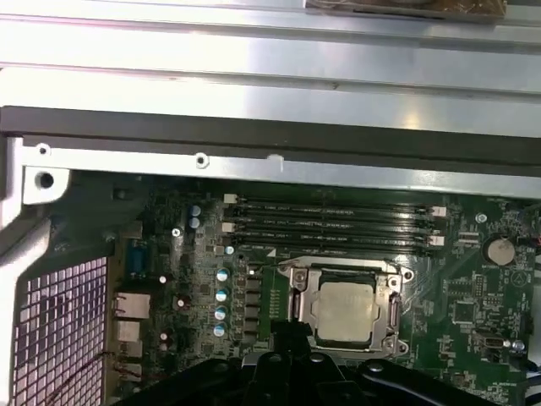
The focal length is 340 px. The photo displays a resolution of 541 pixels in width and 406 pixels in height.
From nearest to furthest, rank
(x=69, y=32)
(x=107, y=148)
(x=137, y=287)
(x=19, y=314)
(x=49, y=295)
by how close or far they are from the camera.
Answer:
(x=107, y=148)
(x=19, y=314)
(x=49, y=295)
(x=137, y=287)
(x=69, y=32)

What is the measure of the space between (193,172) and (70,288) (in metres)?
0.13

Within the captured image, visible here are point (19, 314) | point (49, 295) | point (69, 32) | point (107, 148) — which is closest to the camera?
point (107, 148)

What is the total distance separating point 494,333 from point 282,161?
25.2cm

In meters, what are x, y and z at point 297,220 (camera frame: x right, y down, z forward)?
(0.020, 0.010, 0.254)

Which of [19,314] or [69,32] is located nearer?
[19,314]

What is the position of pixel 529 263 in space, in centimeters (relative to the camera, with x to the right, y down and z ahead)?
(19.9, 4.3, 25.4)

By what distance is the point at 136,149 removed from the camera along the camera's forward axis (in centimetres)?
10.5

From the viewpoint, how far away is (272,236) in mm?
256

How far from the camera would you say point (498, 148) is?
10.2 centimetres

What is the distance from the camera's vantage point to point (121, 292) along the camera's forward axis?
0.752 ft

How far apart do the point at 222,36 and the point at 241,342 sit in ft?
0.81

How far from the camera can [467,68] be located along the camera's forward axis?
276 mm

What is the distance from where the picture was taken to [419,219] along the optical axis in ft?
0.82

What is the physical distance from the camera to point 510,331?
255mm

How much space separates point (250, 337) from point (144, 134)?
0.19 metres

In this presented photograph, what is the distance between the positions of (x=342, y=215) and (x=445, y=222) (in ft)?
0.26

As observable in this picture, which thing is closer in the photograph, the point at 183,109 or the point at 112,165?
the point at 112,165

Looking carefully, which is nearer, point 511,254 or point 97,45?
point 511,254

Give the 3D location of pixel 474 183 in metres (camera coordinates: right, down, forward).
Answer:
(0.064, -0.008, 0.104)

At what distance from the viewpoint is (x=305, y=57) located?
27.9cm

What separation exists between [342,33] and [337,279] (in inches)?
7.94

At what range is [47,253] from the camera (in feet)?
0.41
